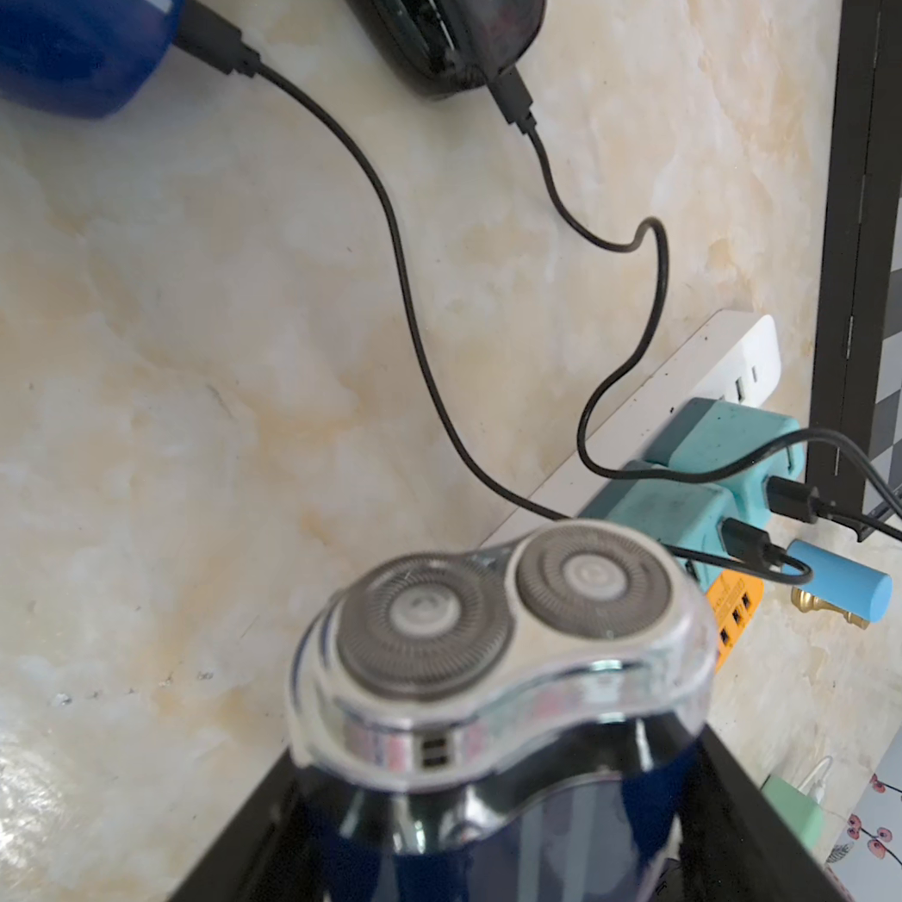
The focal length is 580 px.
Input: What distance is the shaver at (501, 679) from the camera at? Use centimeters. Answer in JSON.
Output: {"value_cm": 6.3}
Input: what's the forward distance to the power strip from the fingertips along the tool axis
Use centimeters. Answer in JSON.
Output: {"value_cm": 18.0}
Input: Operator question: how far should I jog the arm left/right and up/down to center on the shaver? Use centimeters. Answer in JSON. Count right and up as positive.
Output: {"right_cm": -0.1, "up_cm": 3.7}
